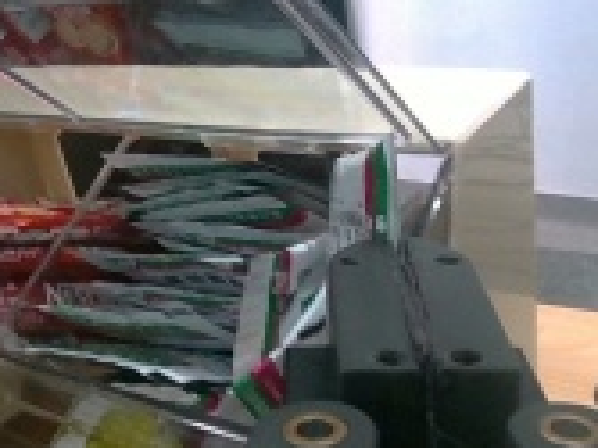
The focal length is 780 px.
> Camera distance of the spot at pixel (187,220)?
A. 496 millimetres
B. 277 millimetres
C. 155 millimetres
B
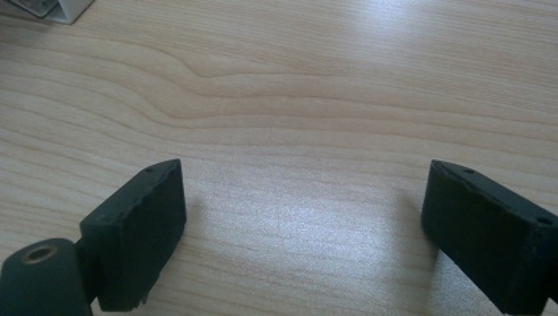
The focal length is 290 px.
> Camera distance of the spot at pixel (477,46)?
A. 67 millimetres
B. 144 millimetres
B
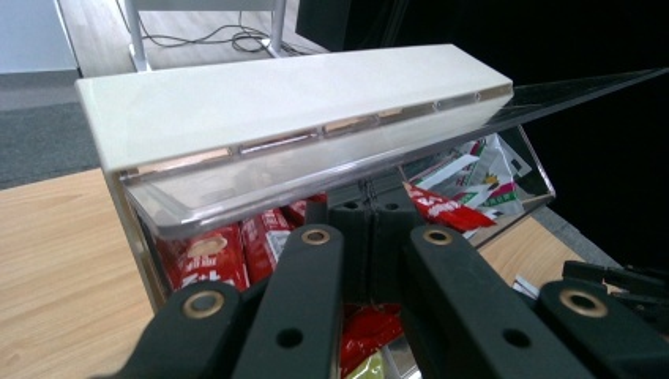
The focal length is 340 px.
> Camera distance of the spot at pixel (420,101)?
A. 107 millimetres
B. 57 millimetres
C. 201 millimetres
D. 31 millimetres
C
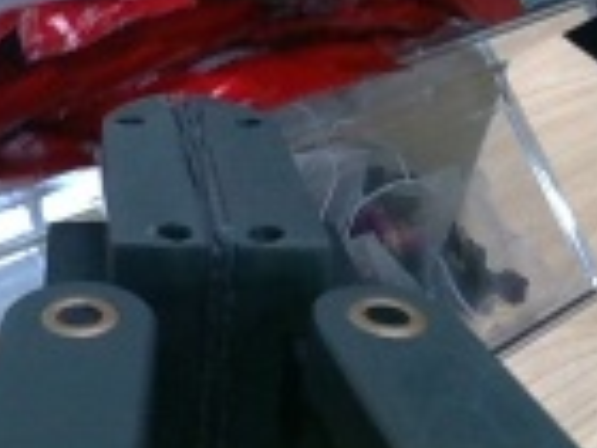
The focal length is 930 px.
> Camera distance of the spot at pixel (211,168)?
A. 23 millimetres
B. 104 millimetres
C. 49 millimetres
B
